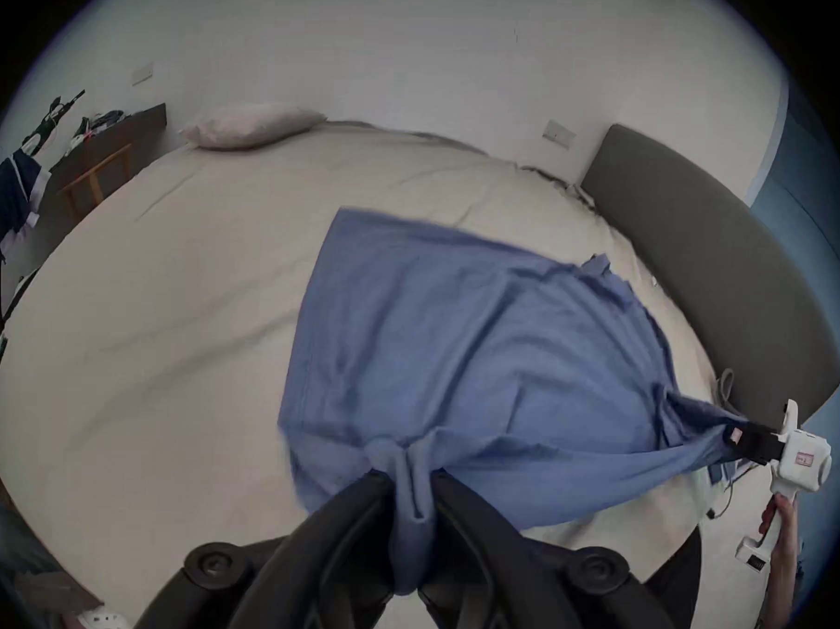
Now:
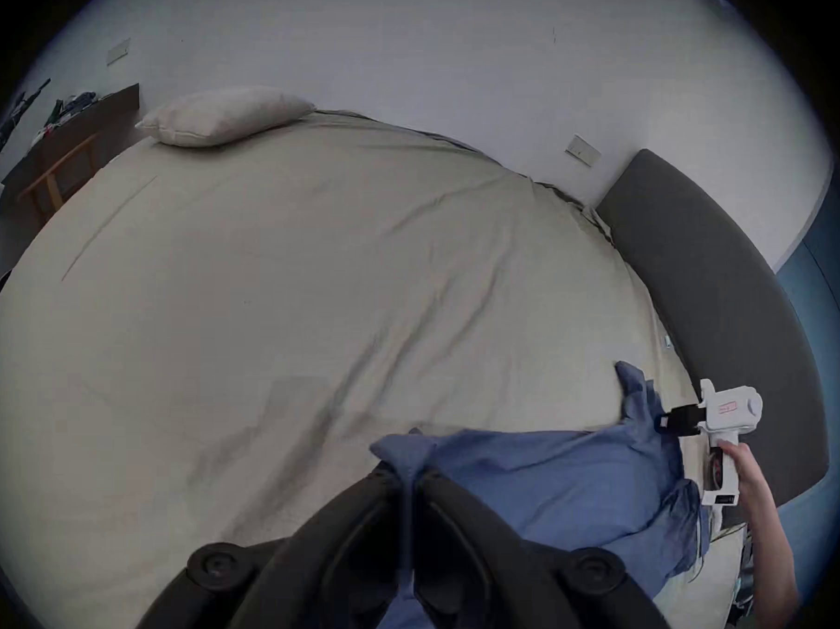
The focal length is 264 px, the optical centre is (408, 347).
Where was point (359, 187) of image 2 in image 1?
[368, 166]
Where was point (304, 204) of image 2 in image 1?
[330, 175]
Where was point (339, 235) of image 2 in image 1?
[357, 189]
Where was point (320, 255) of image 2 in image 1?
[345, 197]
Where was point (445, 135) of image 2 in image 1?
[435, 133]
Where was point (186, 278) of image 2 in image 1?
[252, 210]
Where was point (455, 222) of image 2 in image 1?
[441, 184]
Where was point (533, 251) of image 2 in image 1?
[507, 203]
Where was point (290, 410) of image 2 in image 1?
[327, 258]
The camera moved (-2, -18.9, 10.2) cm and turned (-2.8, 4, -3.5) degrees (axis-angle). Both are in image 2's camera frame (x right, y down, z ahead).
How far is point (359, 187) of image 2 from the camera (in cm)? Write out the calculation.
In image 1: (368, 166)
Lens distortion: too large to triangulate
Depth ≈ 41.7 cm
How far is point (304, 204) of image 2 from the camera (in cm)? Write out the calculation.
In image 1: (330, 175)
Lens distortion: too large to triangulate
Depth ≈ 34.8 cm
